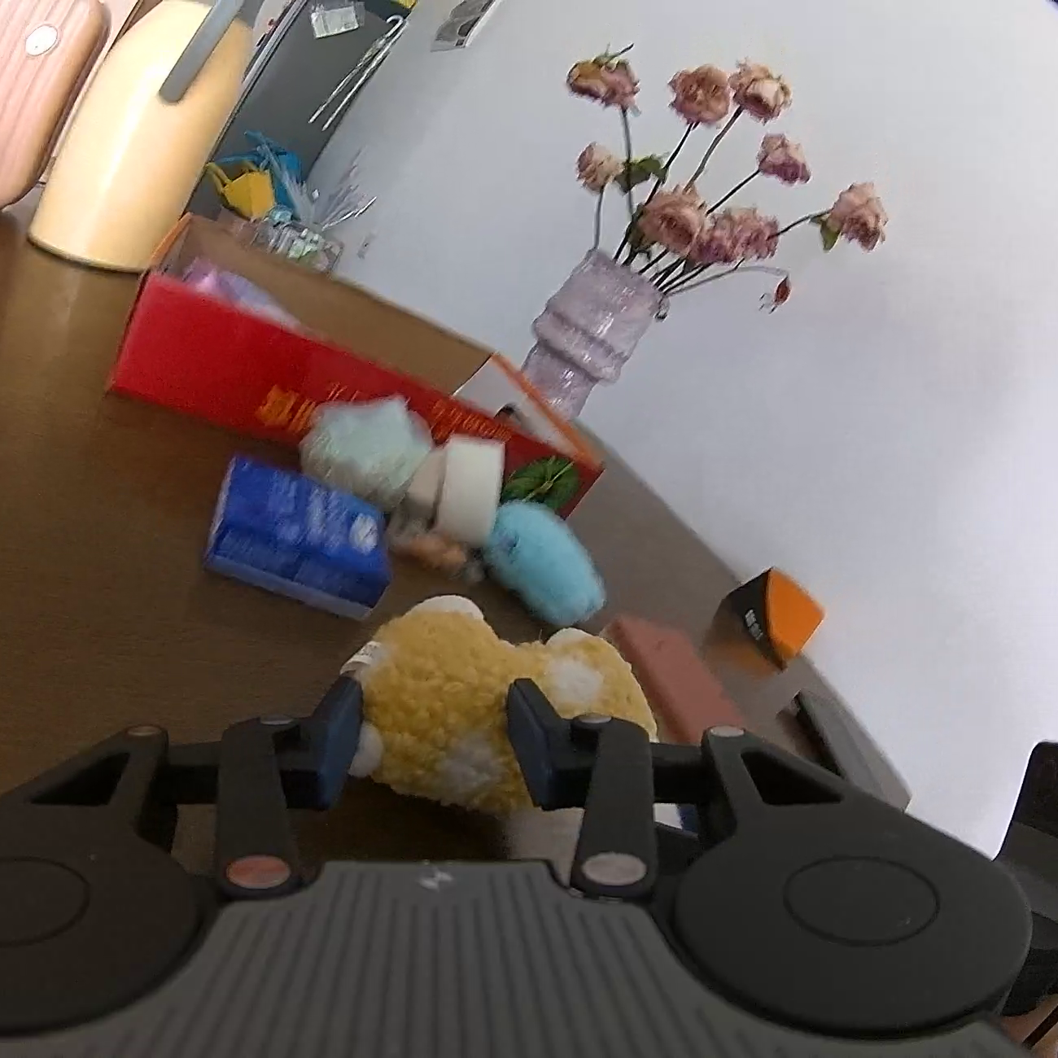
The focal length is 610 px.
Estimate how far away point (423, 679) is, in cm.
14.0
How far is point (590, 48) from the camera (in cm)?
116.7
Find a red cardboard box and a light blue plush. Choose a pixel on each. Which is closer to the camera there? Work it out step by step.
Red cardboard box: at (196, 354), depth: about 29.3 cm
Light blue plush: at (535, 553), depth: about 34.3 cm
Compare the depths: 29.3 < 34.3
Answer: red cardboard box
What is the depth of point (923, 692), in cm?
52.5
